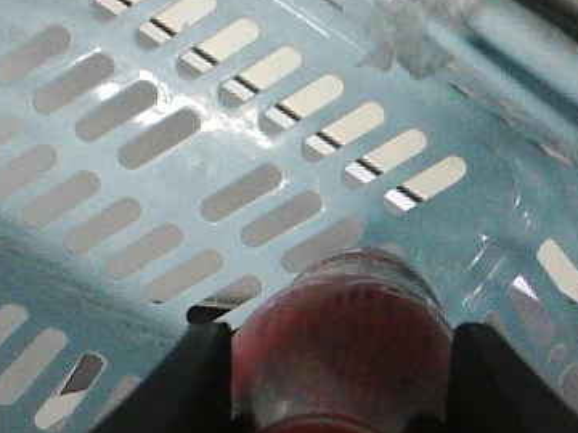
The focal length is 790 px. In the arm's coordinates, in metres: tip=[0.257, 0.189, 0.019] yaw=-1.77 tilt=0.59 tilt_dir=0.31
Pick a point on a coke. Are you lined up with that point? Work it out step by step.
Coke: at (342, 355)
Where the gripper would land: (341, 379)
Offset right in the image ≈ 0.001 m
Offset up in the image ≈ 0.004 m
Image right, in the arm's axes = (cos(yaw), sin(yaw)) = (cos(-1.77), sin(-1.77)) = (-0.198, -0.980)
Image up, in the arm's axes = (-sin(yaw), cos(yaw)) = (0.980, -0.198)
Move = offset right · image right + offset up · image up = 0.001 · (-0.198, -0.980) + 0.004 · (0.980, -0.198) = (0.004, -0.002) m
New position = tip + move = (0.257, 0.189) + (0.004, -0.002) = (0.261, 0.187) m
Length of the move = √(0.004² + (-0.002)²) = 0.004 m
Lined up (within 0.02 m)? 0.004 < 0.02, so yes
